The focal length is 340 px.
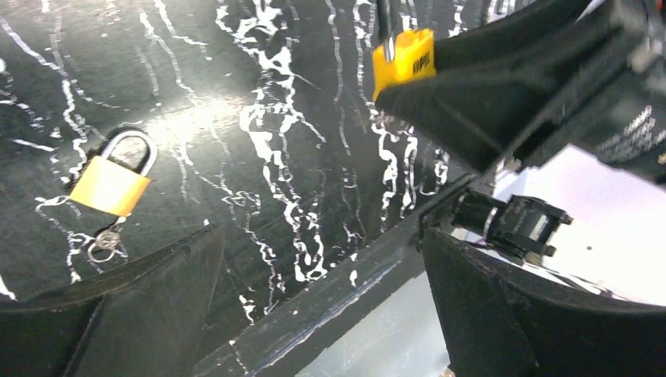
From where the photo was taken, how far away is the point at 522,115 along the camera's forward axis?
0.170 m

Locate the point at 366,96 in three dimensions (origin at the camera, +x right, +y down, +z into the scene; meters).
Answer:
(0.040, -0.097, 0.347)

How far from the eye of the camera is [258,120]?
28.1 cm

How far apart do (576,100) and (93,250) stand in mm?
302

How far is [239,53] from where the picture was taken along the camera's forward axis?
25.2 centimetres

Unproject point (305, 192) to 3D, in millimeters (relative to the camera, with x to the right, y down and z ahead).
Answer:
(-21, 0, 339)

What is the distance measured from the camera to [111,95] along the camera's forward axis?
0.211 metres

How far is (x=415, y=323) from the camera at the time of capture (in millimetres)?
604

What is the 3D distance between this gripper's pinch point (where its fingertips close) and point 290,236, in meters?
0.202

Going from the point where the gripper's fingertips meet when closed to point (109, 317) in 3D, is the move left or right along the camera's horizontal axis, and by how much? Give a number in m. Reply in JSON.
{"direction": "left", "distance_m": 0.044}

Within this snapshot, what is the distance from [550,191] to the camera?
2.362 ft

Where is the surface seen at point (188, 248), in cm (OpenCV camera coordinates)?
(-4.6, 1.9, 11.2)

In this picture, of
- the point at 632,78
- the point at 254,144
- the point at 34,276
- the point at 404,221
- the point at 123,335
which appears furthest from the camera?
the point at 404,221

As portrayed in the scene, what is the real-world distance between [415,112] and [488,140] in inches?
1.77

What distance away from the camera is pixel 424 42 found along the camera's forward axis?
209 mm

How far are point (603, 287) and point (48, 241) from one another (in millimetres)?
532

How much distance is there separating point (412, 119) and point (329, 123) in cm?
13.1

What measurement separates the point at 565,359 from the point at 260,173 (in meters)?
0.263

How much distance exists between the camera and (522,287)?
7.9 cm

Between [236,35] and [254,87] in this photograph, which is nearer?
[236,35]

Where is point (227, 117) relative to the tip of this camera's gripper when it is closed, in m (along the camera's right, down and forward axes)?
(-0.075, -0.075, 0.114)

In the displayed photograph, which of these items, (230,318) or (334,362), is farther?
(334,362)

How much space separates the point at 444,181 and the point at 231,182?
0.332m

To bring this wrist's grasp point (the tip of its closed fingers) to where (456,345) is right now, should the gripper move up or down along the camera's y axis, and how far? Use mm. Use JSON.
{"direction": "down", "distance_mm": 33}

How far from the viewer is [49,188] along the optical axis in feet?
0.679

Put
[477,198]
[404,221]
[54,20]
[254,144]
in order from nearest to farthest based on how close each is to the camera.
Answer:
[54,20]
[254,144]
[404,221]
[477,198]

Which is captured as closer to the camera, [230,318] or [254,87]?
[254,87]
